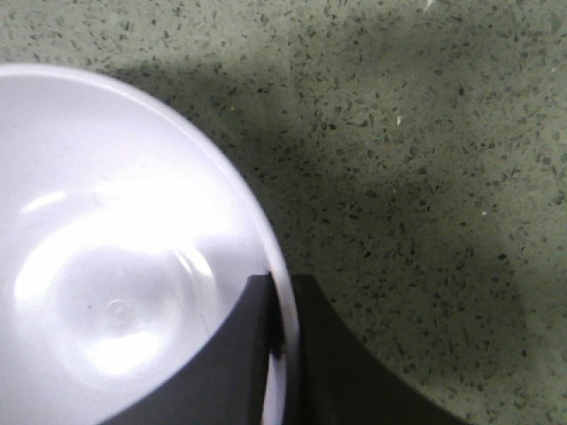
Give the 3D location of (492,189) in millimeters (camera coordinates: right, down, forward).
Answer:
(74, -3, 156)

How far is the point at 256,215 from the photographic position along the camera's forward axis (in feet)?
0.35

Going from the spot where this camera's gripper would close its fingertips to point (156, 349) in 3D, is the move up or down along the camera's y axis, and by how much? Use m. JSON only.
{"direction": "down", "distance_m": 0.023}

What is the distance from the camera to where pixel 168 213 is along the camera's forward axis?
0.15m

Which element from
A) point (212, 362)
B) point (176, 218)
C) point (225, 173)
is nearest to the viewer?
point (212, 362)

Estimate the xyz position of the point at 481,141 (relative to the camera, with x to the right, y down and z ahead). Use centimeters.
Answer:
(7.1, -2.0, 15.7)

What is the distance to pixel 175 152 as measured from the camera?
0.425 feet

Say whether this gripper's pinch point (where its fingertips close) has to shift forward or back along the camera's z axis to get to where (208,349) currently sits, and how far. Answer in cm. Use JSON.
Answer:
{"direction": "back", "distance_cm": 4.0}

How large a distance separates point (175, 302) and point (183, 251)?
0.02 meters

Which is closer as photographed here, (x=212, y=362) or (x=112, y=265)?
(x=212, y=362)

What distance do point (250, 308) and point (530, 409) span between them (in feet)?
0.38

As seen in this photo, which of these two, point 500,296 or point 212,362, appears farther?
point 500,296

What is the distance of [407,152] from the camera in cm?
15.9

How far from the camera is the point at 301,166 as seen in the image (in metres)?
0.16

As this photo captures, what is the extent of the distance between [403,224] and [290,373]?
81mm

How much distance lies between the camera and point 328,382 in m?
0.07

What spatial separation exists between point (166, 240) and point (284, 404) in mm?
80

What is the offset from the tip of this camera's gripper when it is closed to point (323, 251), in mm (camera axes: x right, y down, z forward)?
(15, -11, 38)

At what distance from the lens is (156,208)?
0.15m

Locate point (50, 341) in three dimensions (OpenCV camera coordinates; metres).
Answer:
(-0.082, 0.051, 0.157)

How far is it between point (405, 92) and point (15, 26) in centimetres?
15.0

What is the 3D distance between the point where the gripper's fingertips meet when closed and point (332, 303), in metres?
0.04

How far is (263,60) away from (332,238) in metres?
0.07

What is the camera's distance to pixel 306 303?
99 mm

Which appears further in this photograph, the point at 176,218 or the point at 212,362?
the point at 176,218

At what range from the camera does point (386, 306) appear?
0.16 meters

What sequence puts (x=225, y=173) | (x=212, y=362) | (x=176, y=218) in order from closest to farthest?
(x=212, y=362) < (x=225, y=173) < (x=176, y=218)
